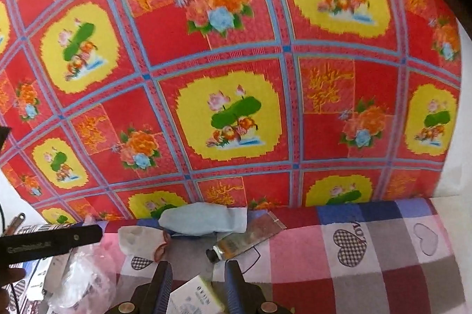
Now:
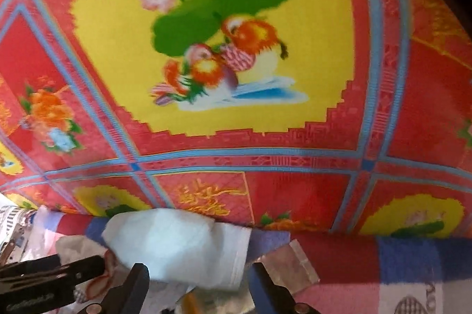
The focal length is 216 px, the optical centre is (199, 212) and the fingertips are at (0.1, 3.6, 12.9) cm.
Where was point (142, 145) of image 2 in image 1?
[195, 165]
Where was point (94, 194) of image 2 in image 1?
[147, 199]
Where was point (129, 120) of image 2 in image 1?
[192, 153]
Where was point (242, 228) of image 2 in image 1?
[242, 207]
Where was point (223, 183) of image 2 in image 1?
[232, 183]
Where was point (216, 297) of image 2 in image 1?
[235, 240]
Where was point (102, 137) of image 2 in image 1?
[172, 160]
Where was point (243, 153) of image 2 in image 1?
[241, 167]
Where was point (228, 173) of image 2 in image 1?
[235, 177]
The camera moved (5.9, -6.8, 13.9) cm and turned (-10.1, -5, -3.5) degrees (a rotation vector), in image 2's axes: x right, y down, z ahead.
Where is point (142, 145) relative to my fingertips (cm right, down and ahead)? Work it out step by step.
Match in image 1: (195, 165)
Lens distortion: small
Corrected for the turn = (195, 165) rotated by (10.1, 5, 3.5) degrees = (218, 123)
Shift in x = 218 − 142 = 76 px
Pixels from centre = 218 − 199 = 19 px
Depth = (focal length × move right − pixels from centre × move ahead) / shift = (216 × 5.9 − 19 × 13.9) / 76 = (1274.4 − 264.1) / 76 = 1010.3 / 76 = 13.3 cm
Right of the camera ≈ -3.7 cm
Down from the camera ≈ -4.4 cm
From the fingertips = (right, down, depth) − fingertips = (-3.7, -4.4, 13.3) − (0.1, 3.6, 12.9) = (-3.8, -8.0, 0.4) cm
Between the fingers? no
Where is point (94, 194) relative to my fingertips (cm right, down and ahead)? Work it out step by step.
Match in image 1: (147, 199)
Lens distortion: too large to triangulate
Depth by eye ≈ 20.4 cm
Right of the camera ≈ -10.9 cm
Down from the camera ≈ -1.8 cm
From the fingertips = (right, down, depth) − fingertips = (-10.9, -1.8, 20.4) − (0.1, 3.6, 12.9) = (-11.0, -5.4, 7.5) cm
Between the fingers? no
